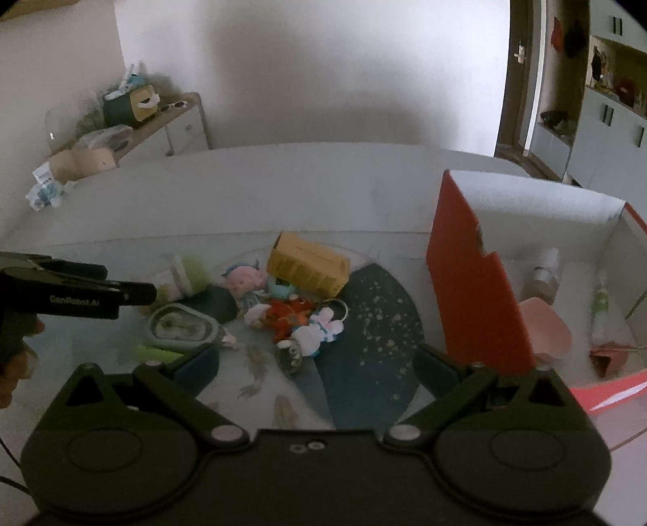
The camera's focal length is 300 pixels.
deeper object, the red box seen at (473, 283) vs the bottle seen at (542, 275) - The bottle
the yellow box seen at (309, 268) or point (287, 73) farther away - Point (287, 73)
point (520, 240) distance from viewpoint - 27.2cm
